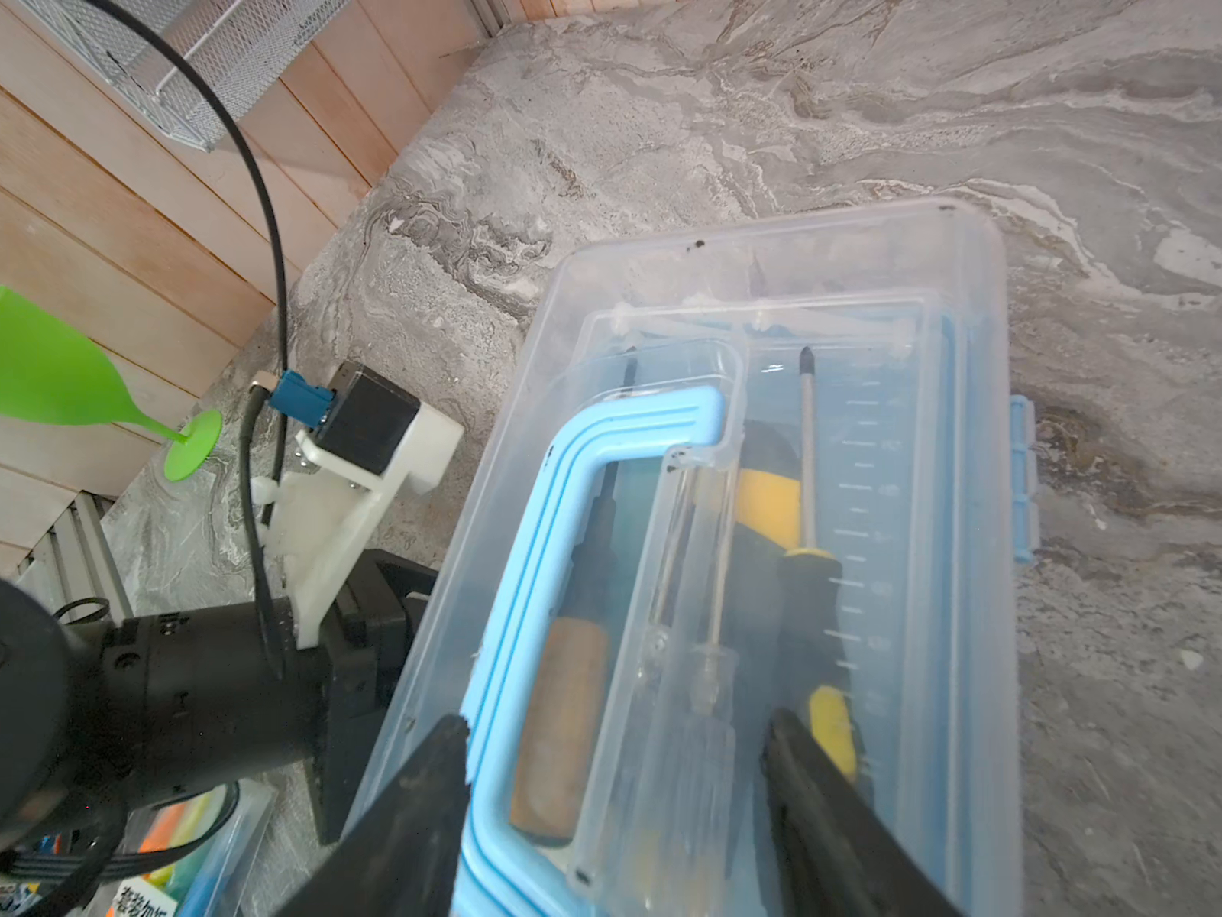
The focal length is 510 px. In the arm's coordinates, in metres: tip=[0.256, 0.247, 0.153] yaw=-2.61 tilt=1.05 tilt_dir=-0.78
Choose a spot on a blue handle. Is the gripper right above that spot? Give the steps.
Blue handle: pixel (542, 571)
Going straight down, the gripper lands at: (750, 756)
Offset right in the image ≈ -0.029 m
Offset up in the image ≈ 0.040 m
Image right, in the arm's axes = (cos(yaw), sin(yaw)) = (cos(-2.61), sin(-2.61)) = (-0.862, -0.507)
Image up, in the arm's axes = (-sin(yaw), cos(yaw)) = (0.507, -0.862)
Move = offset right × image right + offset up × image up = -0.029 × (-0.862, -0.507) + 0.040 × (0.507, -0.862) = (0.045, -0.020) m
Target = tip + move = (0.256, 0.247) + (0.045, -0.020) = (0.301, 0.227) m
Length of the move = √(0.045² + (-0.020)²) = 0.049 m
Lined up (within 0.02 m)? 0.049 ≥ 0.02, so no
